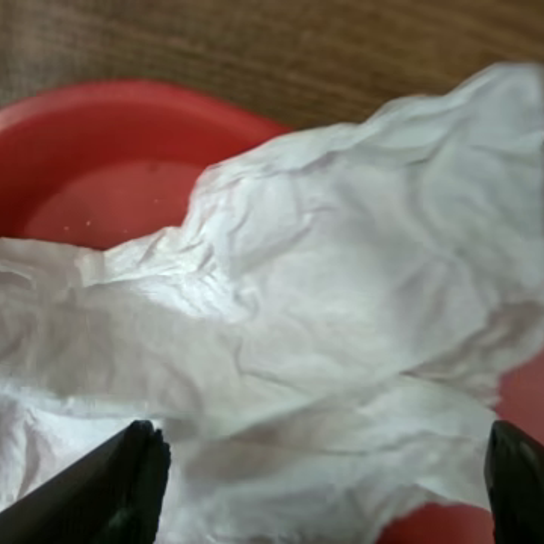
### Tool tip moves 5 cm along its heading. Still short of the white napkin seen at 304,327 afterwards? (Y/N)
N

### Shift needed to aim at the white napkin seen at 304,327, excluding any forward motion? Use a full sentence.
Along its own axes, the gripper should go toward the white napkin seen at 304,327 by 0.5 cm left and 0.8 cm up.

